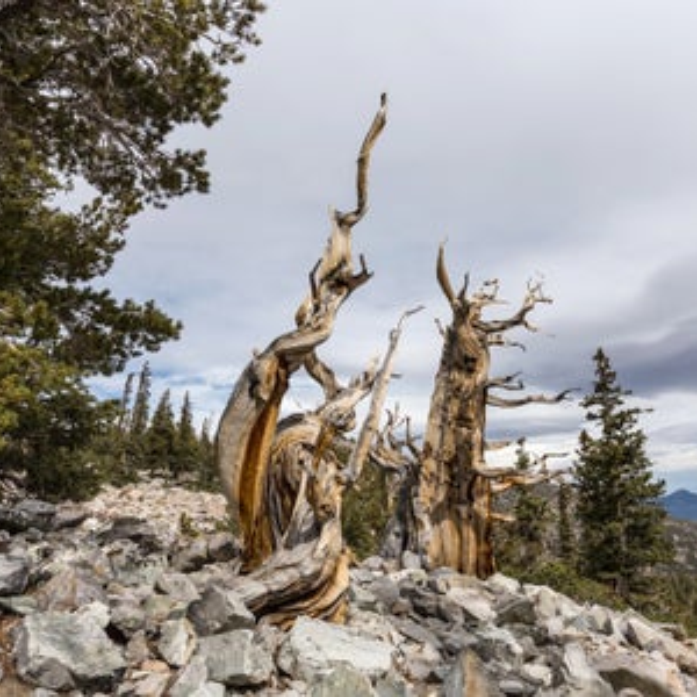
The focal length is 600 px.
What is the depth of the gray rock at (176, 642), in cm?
450.0
